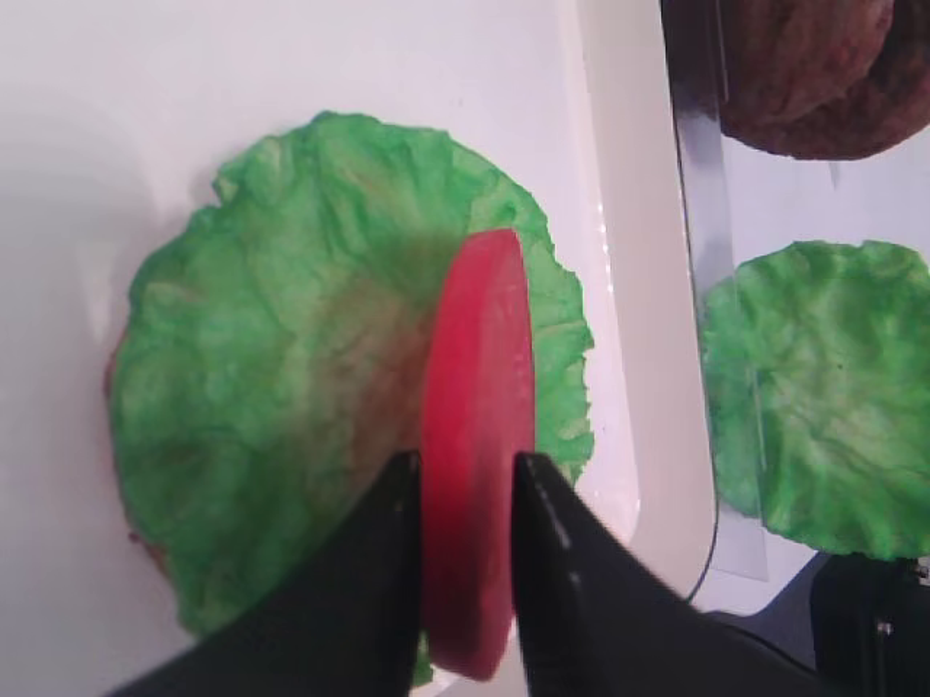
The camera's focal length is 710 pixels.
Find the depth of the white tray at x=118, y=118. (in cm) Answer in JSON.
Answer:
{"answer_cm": 13.4}
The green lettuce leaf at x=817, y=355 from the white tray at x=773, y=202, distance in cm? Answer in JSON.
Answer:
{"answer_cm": 9.9}
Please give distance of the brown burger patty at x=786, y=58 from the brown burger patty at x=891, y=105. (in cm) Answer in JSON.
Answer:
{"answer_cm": 4.0}
